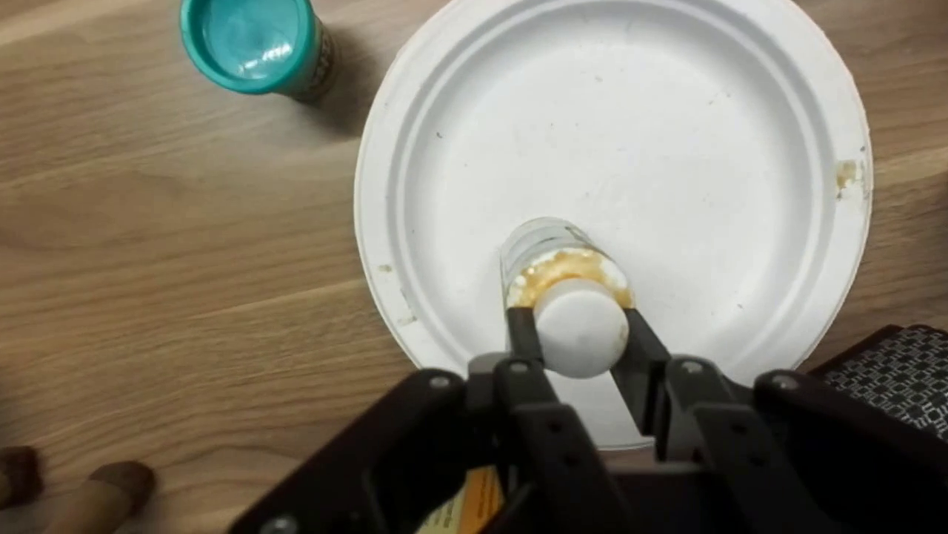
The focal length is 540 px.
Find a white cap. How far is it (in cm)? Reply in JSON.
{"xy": [582, 334], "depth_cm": 15.0}
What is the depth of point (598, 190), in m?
0.249
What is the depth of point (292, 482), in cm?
9.0
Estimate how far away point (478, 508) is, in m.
0.225
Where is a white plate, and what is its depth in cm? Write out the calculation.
Position in the image: (637, 148)
Endpoints: (355, 191), (871, 191)
Size in the image = 871 - 355 = 516 px
True size ≈ 21.6 cm
Depth = focal length * true size / size in the image = 540 * 21.6 / 516 = 22.6 cm
